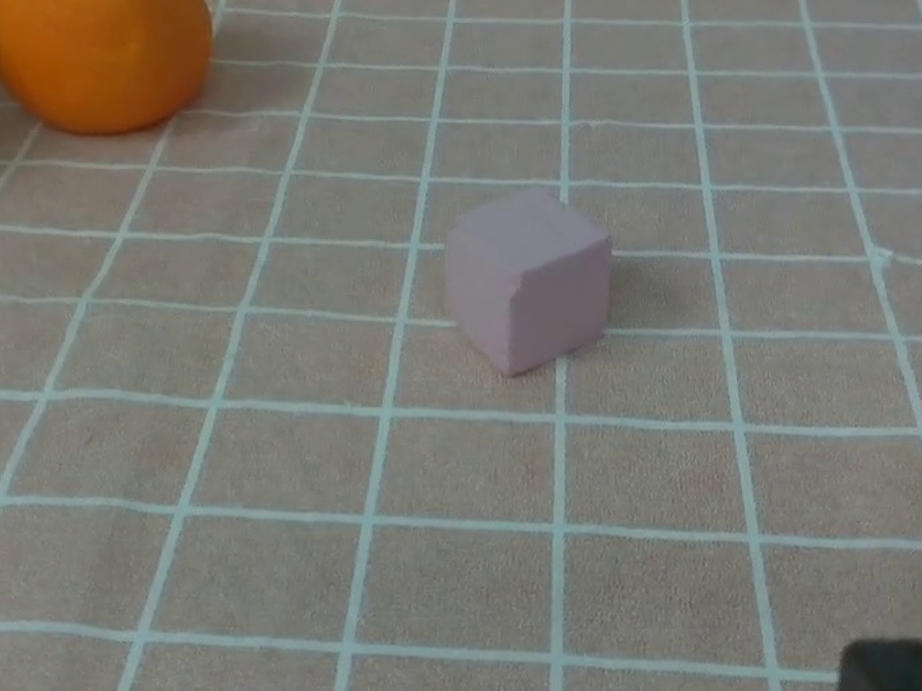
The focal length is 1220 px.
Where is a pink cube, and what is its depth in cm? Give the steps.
Location: (526, 250)
Edges: (449, 313), (610, 240)
Span in pixels = sqrt((610 - 449)**2 + (313 - 240)**2) = 177 px
Actual span ~ 5.2 cm
Distance = focal length * actual span / span in pixels = 1220 * 5.2 / 177 = 35.8 cm
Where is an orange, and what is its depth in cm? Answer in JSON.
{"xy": [100, 16], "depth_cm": 41.3}
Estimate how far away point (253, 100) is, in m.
0.47
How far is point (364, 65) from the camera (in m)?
0.48
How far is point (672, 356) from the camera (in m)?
0.35
